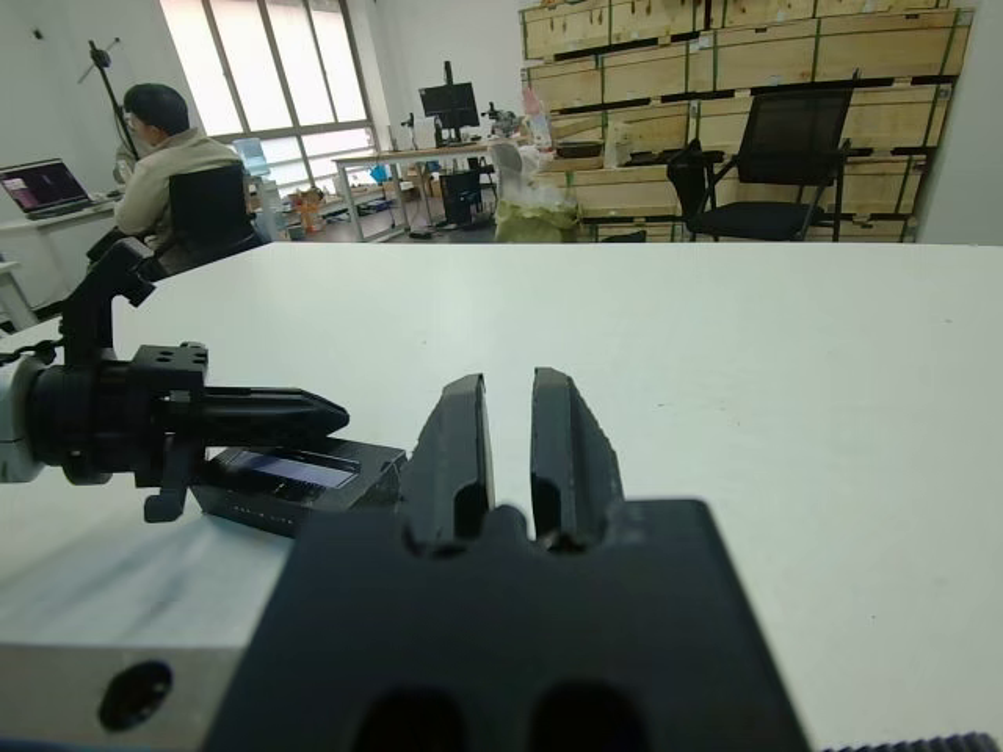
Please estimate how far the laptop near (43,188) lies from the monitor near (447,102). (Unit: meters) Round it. 2.6
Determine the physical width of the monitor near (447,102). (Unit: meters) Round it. 0.4
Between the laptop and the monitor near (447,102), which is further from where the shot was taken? monitor
